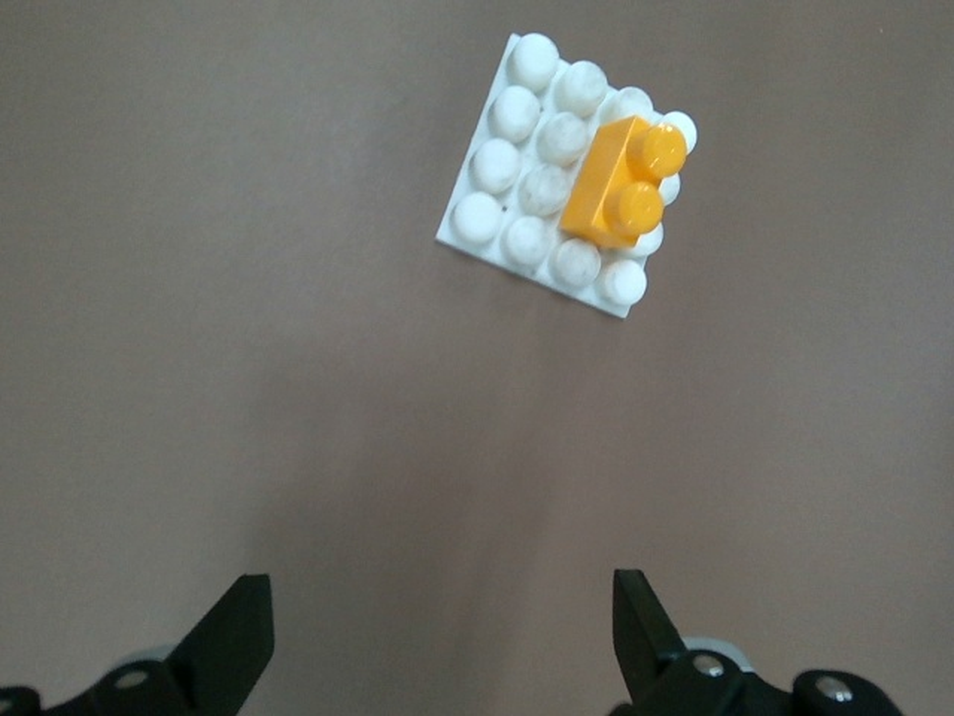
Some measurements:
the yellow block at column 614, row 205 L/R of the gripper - Right.
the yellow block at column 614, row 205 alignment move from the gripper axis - Right 80 millimeters, up 133 millimeters.
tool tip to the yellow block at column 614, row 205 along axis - 149 millimeters.
